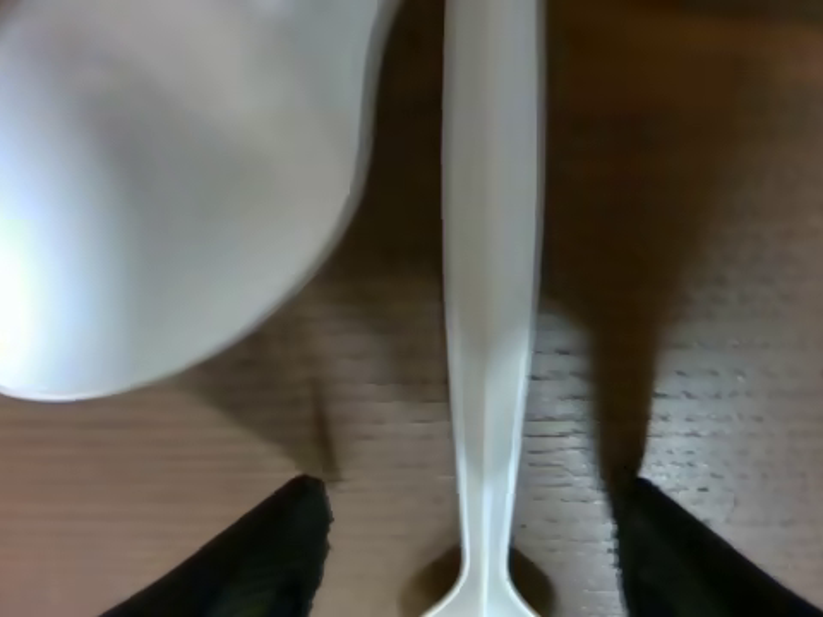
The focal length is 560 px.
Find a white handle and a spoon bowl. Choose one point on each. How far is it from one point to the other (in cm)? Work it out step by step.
White handle: at (489, 257), depth ≈ 7.1 cm
Spoon bowl: at (136, 191), depth ≈ 6.0 cm
Offset across the image ≈ 3.9 cm
Depth offset = 7.1 − 6.0 = 1.1 cm
Straight-line distance = √(offset across the image² + depth offset²) = √(3.9² + 1.1²) = 4.1 cm
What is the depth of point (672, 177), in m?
0.066
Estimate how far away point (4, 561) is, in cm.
12.1
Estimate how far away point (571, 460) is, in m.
0.093
